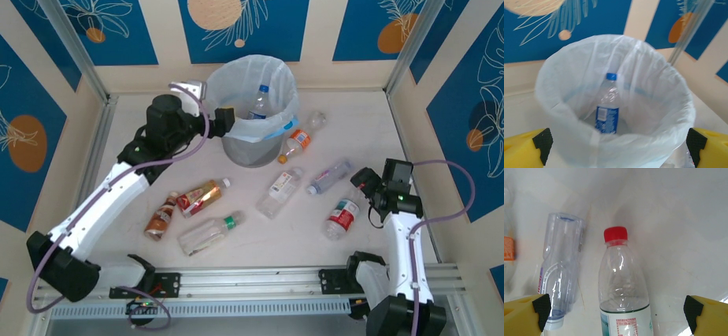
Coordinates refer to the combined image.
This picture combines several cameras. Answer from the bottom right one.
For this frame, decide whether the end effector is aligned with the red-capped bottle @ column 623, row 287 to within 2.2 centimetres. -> No
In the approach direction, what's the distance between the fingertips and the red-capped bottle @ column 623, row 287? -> 2.5 inches
